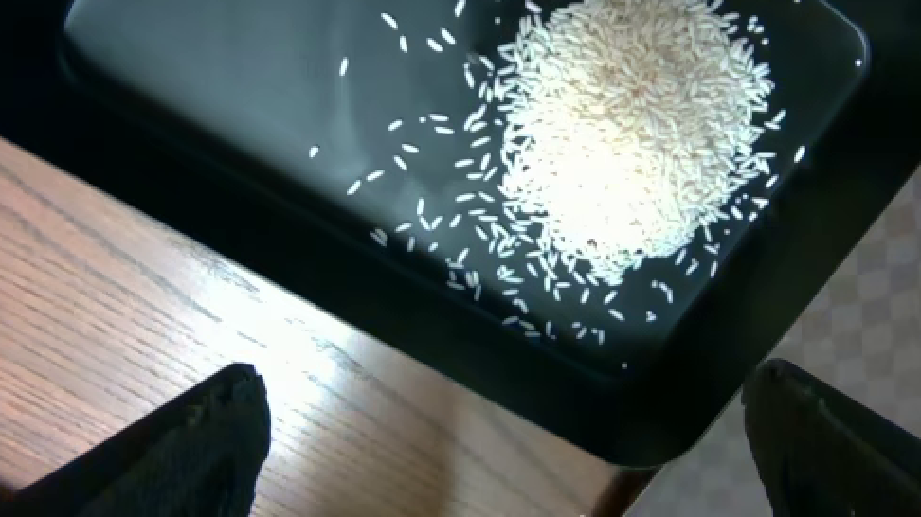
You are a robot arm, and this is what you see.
| finger-to-black tray @ (143, 59) gap (centimetres) | 18 |
